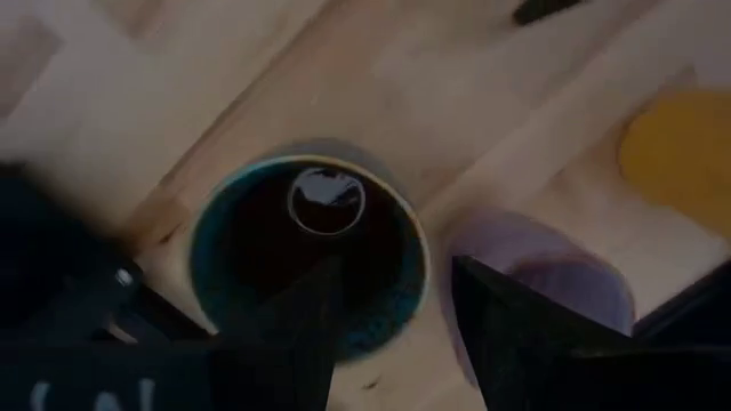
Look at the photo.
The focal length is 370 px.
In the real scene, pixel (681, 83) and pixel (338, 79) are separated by 224 mm, point to point.
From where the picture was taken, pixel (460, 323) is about 96 mm away.
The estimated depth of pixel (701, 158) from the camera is 182 mm.
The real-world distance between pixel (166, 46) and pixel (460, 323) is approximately 225 mm.
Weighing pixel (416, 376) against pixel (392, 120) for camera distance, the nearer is pixel (392, 120).
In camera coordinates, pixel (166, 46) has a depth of 215 mm.
